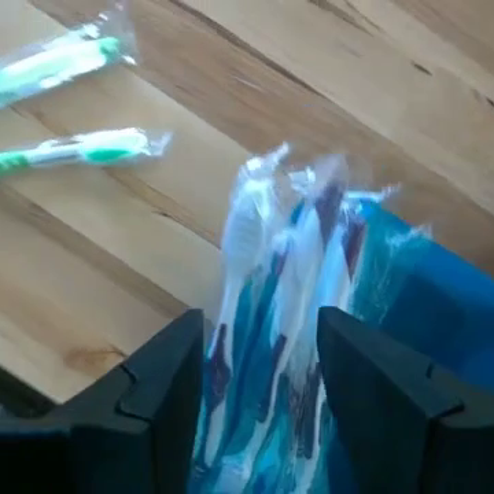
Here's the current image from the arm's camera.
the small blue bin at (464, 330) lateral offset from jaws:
Right 8.1 centimetres
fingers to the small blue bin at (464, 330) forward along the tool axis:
5.3 centimetres
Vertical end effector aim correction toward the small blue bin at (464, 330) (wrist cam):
Down
